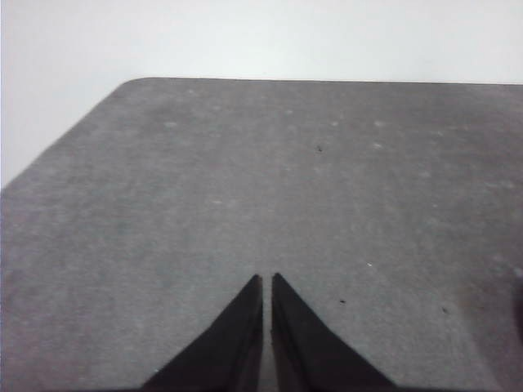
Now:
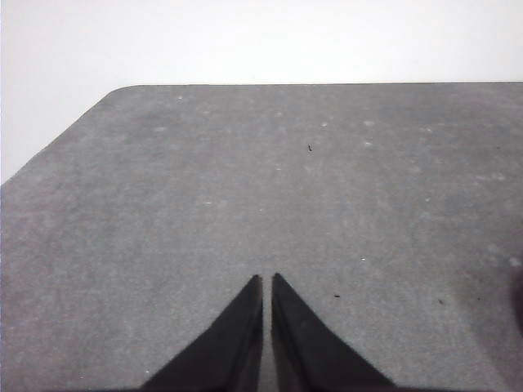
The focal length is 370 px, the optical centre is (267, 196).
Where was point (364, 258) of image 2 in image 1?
[370, 264]
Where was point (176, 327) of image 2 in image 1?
[184, 326]
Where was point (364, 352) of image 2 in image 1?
[367, 358]
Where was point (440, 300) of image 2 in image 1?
[443, 309]
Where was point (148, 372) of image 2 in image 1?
[156, 371]
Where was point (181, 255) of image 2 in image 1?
[191, 254]
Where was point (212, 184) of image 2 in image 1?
[221, 182]
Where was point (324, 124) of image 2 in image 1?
[335, 124]
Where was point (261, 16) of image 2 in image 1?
[274, 12]
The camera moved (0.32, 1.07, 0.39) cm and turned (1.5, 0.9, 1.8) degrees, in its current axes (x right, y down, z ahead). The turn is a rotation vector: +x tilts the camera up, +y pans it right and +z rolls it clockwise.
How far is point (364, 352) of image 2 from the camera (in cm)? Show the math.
Match in image 1: (367, 358)
Lens distortion: small
Corrected for the turn = (367, 358) rotated by (-1.5, -0.9, -1.8) degrees = (367, 366)
Shift in y = 366 - 352 = 14 px
Pixels from centre = 366 - 196 = 170 px
Depth = (focal length * move down - pixels from centre * move ahead) / shift = (370 * 1.07 - 170 * 0.39) / 14 = (395.9 - 66.3) / 14 = 329.6 / 14 = 23.5 cm
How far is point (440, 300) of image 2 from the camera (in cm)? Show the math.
Match in image 1: (443, 309)
Lens distortion: small
Corrected for the turn = (443, 309) rotated by (-1.5, -0.9, -1.8) degrees = (441, 313)
Shift in y = 313 - 300 = 13 px
Pixels from centre = 313 - 196 = 117 px
Depth = (focal length * move down - pixels from centre * move ahead) / shift = (370 * 1.07 - 117 * 0.39) / 13 = (395.9 - 45.63) / 13 = 350.27 / 13 = 26.9 cm
